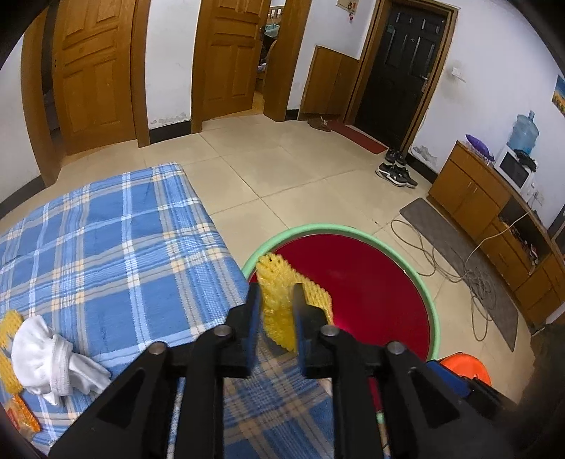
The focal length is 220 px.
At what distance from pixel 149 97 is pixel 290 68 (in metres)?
1.28

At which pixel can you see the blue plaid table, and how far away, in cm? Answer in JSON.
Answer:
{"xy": [106, 247], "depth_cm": 17.5}

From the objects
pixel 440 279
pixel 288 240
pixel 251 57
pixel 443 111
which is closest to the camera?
pixel 288 240

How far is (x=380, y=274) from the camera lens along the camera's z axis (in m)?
0.29

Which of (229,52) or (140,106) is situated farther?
(229,52)

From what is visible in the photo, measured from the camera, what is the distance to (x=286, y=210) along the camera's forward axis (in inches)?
43.32

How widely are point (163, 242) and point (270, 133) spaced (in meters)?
1.80

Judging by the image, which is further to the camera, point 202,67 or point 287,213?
point 202,67

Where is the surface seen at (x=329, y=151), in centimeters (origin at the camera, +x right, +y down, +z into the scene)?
(42.3, -69.1, 170.9)

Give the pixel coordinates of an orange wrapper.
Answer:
[21, 417]

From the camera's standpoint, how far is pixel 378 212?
1.25 m

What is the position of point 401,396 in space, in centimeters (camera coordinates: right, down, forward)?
(3.7, 4.9, 4.4)

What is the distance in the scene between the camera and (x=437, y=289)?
905 millimetres

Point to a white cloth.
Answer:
(49, 357)

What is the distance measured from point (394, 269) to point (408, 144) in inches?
90.00

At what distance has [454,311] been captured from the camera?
2.690 ft

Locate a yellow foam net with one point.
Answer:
(279, 304)

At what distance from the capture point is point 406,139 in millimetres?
1903

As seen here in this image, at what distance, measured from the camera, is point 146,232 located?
0.20 meters

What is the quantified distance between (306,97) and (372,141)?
89.6cm

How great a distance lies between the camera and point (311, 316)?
91 millimetres
